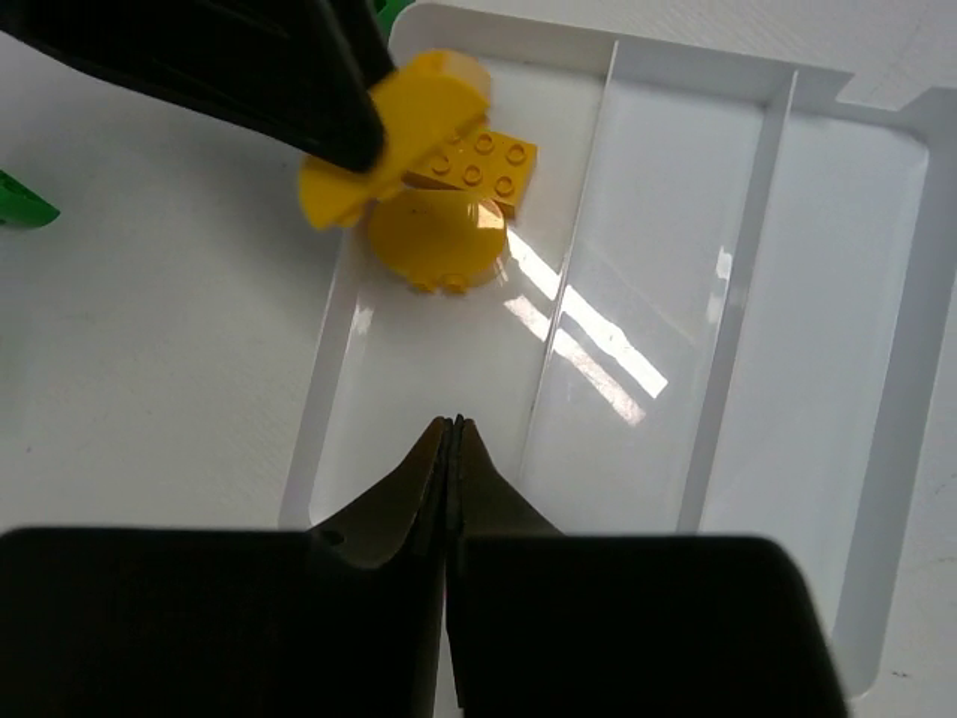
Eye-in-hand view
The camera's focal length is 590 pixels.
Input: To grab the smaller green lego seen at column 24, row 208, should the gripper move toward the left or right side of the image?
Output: Left.
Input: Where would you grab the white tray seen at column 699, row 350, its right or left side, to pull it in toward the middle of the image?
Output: Left.
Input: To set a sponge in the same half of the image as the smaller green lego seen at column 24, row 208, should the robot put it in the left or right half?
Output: Left.
